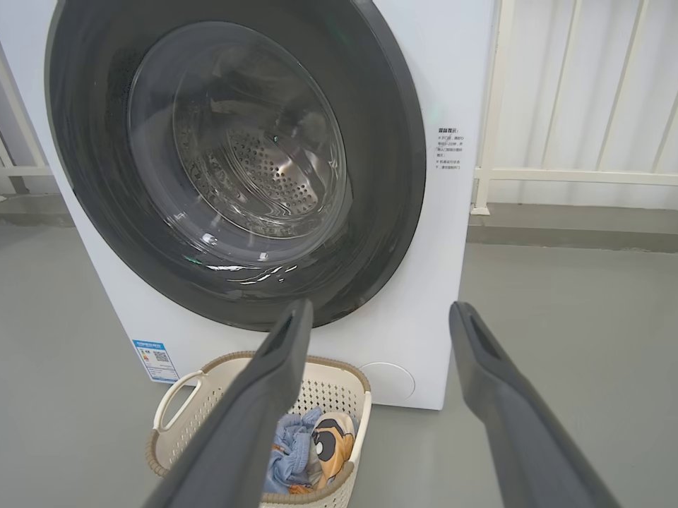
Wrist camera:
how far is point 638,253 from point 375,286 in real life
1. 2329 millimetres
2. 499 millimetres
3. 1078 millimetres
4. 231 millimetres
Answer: 3
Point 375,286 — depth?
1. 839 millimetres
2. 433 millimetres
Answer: 2
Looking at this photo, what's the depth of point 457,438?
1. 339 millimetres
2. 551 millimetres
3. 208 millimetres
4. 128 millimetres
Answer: 2
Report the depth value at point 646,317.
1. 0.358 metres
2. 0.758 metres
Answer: 2
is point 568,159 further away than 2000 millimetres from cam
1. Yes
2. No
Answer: 2
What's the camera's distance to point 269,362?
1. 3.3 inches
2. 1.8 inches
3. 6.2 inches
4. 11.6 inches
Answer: 1
